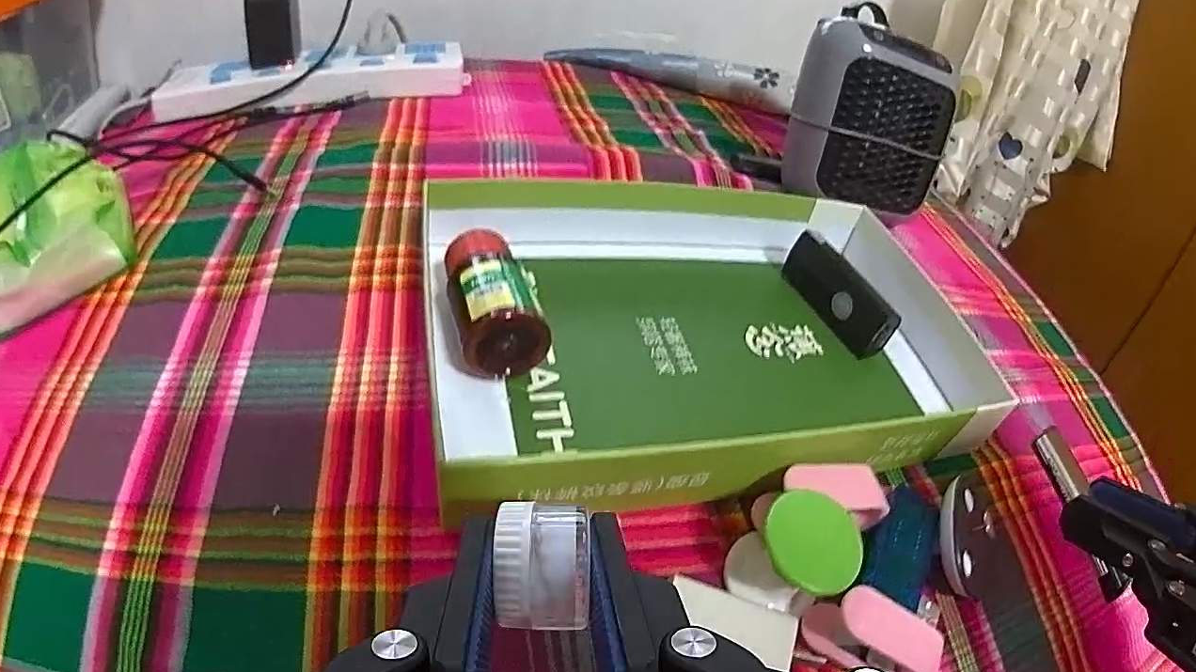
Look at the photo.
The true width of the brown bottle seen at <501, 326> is 0.027 m.
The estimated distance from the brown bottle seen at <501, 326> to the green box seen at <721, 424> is 0.088 m.
